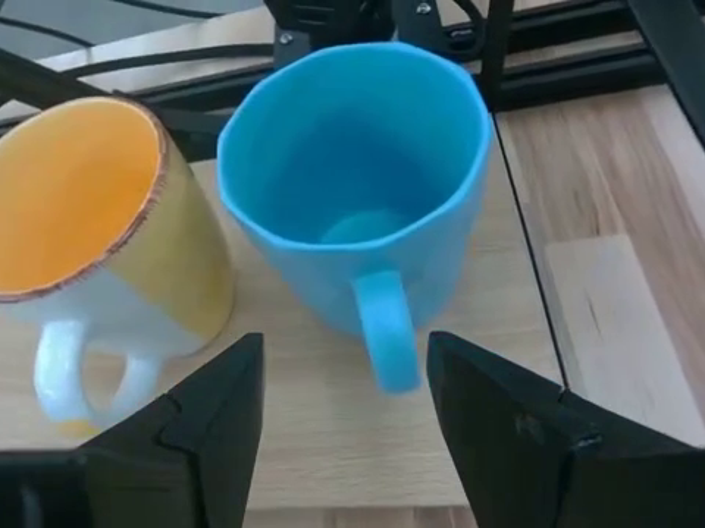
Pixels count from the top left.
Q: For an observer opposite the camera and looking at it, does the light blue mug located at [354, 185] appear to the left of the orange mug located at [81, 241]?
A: Yes.
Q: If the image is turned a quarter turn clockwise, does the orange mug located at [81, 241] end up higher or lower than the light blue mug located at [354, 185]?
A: Higher.
